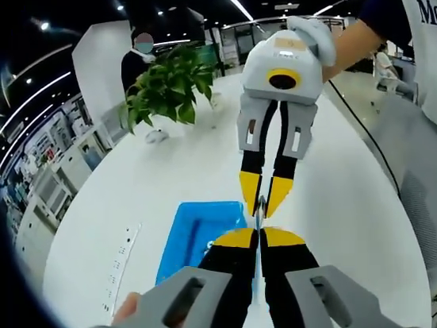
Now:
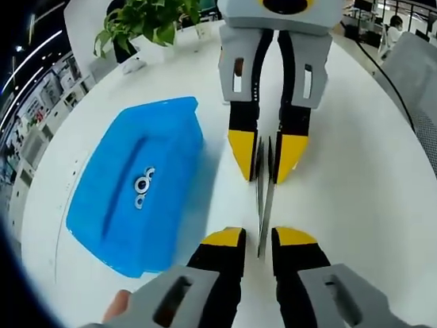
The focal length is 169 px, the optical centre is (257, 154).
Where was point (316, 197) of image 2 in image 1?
[318, 252]
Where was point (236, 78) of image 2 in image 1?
moved
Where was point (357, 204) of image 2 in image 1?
[343, 252]
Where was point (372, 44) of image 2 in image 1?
[366, 71]
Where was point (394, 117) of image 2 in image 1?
[377, 180]
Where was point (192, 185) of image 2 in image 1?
hidden
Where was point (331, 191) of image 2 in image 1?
[327, 247]
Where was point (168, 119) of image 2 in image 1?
[221, 212]
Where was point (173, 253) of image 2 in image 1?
hidden
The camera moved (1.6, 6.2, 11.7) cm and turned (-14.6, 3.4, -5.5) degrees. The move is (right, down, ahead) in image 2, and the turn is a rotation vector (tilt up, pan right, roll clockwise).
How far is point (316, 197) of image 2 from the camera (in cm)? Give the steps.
Match in image 1: (318, 252)
Lens distortion: too large to triangulate
Depth by eye ≈ 14.0 cm
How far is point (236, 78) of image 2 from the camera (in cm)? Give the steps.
Match in image 1: it moved, so can't triangulate
Depth by eye ≈ 11.3 cm
